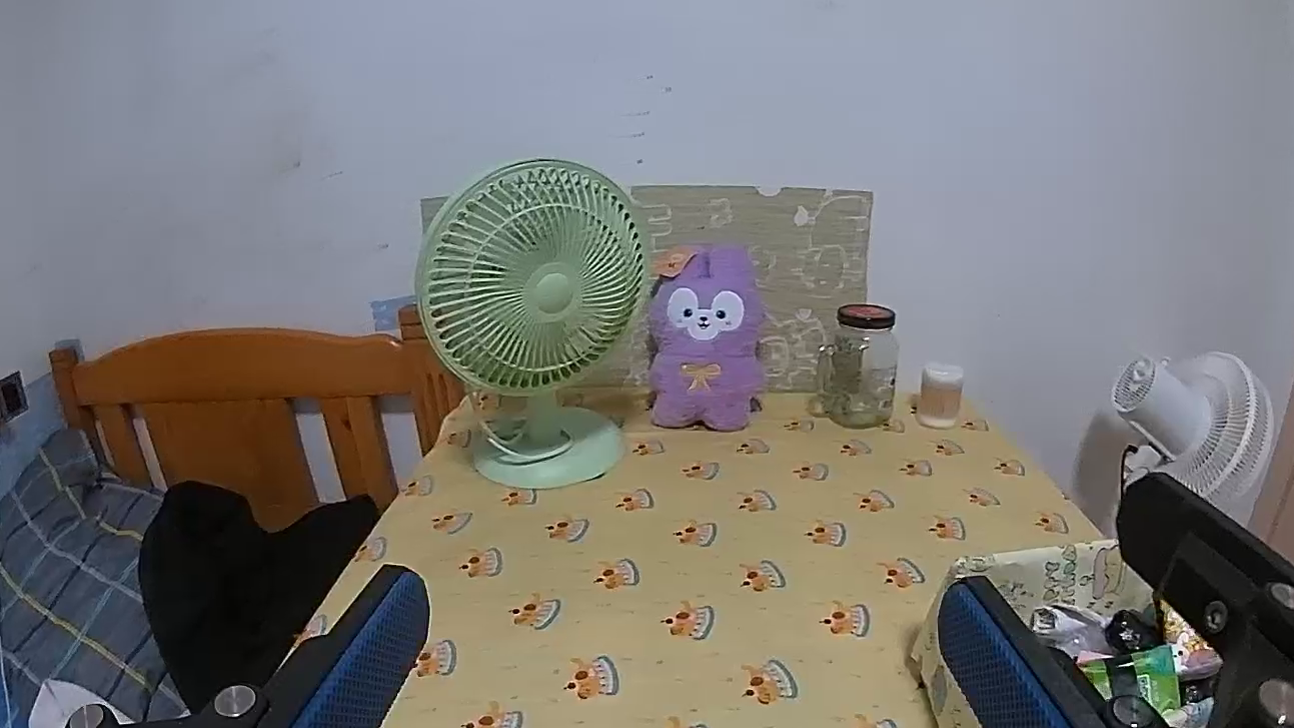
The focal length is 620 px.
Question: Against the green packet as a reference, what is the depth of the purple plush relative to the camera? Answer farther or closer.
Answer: farther

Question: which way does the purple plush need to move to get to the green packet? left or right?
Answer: right

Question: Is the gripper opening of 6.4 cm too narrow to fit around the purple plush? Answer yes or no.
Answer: yes

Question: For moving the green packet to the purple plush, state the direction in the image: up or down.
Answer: up

